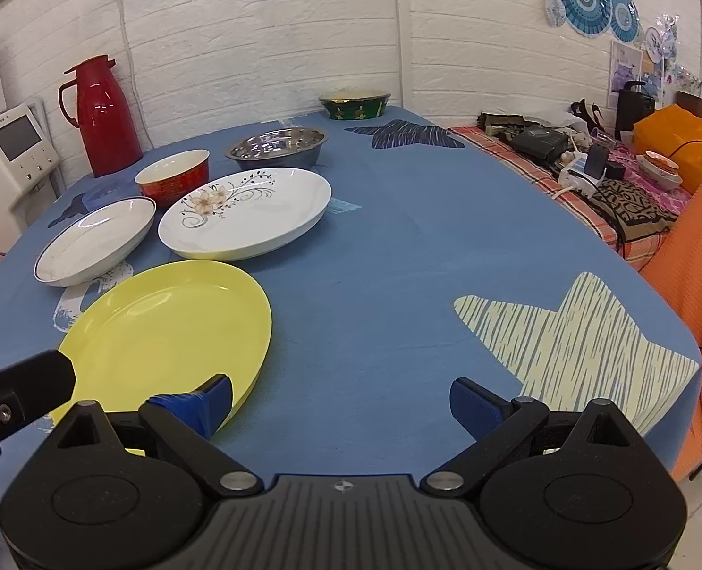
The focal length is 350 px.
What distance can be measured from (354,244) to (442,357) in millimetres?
144

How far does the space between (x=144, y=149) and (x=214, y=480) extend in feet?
3.169

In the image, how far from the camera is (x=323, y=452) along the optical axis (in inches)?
6.78

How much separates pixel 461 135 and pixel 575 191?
0.380 meters

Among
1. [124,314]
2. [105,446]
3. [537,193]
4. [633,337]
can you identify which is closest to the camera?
[105,446]

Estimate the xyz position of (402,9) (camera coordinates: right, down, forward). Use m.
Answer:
(0.134, -0.705, 0.691)

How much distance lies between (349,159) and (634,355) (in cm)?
44.6

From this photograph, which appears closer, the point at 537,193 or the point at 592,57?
the point at 537,193

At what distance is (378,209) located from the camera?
371mm

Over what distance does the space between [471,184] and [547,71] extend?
0.859 meters

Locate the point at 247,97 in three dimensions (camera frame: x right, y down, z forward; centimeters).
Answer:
(-25.6, -47.0, 76.5)

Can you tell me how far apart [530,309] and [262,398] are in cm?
20.0

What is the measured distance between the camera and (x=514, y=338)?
222 mm

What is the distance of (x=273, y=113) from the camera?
31.83 inches

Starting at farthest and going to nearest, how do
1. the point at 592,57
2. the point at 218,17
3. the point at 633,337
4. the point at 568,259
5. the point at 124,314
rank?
the point at 592,57, the point at 218,17, the point at 568,259, the point at 124,314, the point at 633,337

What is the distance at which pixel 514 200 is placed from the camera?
1.237 ft

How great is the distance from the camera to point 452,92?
862 mm

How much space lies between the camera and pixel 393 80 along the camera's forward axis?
81.9 centimetres

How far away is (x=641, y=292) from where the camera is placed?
0.803ft

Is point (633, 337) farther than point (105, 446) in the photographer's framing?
Yes

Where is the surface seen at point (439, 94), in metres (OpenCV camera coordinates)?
(0.247, -0.533, 0.859)

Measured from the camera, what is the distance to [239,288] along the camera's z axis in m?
0.262
